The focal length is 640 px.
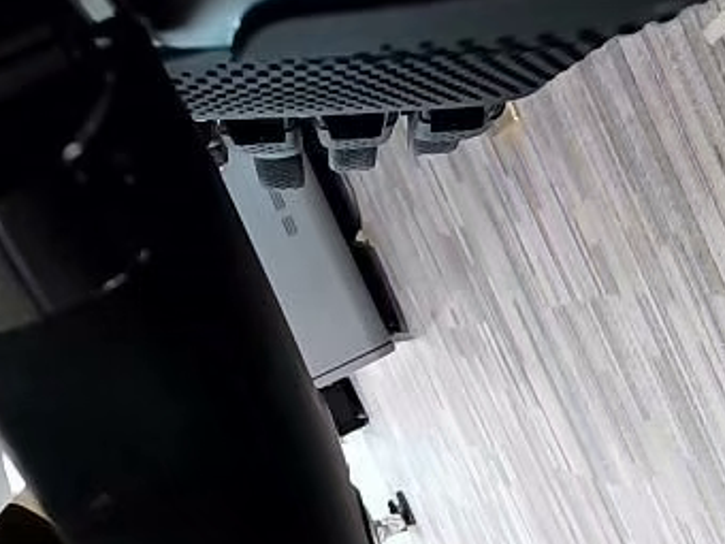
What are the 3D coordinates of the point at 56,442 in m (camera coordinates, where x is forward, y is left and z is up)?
(0.051, 0.026, -0.014)

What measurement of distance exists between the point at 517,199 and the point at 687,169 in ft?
1.402

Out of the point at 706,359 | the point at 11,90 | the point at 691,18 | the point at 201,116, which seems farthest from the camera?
the point at 706,359

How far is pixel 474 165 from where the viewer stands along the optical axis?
4.636 feet

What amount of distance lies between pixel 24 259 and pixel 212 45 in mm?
24

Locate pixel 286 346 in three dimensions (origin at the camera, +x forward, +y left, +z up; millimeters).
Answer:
(61, 7, -7)

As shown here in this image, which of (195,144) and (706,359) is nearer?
(195,144)

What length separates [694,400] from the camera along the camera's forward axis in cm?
105.0

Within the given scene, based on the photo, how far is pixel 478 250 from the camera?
1.530 m

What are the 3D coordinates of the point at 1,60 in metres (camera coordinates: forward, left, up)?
(0.046, 0.026, 0.015)

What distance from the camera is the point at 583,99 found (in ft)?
3.400

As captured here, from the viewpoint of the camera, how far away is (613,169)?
103.2 centimetres

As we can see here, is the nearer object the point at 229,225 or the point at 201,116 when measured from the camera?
the point at 229,225

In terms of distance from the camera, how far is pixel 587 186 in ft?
3.629

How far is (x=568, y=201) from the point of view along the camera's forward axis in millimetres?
1164

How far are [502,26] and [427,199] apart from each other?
1648 millimetres

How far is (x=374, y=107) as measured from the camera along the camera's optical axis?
0.089 metres

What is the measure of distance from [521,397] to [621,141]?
766 mm

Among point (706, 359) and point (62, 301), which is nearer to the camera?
point (62, 301)

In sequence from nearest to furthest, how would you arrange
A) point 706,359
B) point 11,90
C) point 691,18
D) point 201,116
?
1. point 11,90
2. point 201,116
3. point 691,18
4. point 706,359

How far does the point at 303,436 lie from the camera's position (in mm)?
60

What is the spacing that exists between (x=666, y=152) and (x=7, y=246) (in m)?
0.989

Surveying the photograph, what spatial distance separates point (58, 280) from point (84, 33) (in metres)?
0.018
